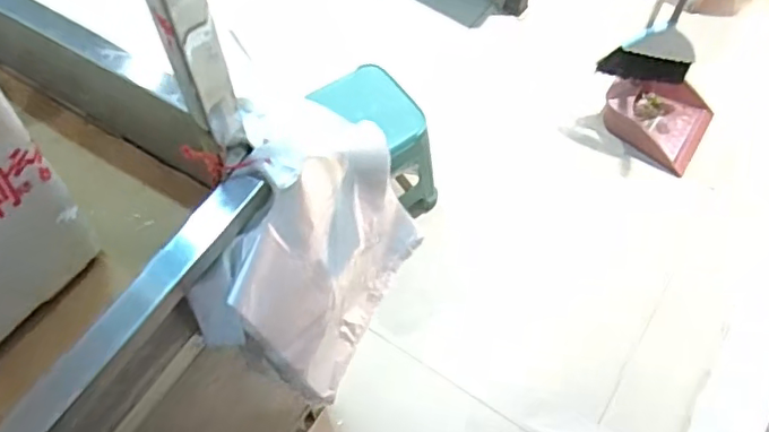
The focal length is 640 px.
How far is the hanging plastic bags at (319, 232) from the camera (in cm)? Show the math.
Edges: (373, 122), (301, 392)
True size ≈ 25.8 cm
Apparent size = √((373 - 301)² + (392 - 122)²) = 279 px
Depth = focal length · true size / apparent size = 640 · 25.8 / 279 = 59.2 cm
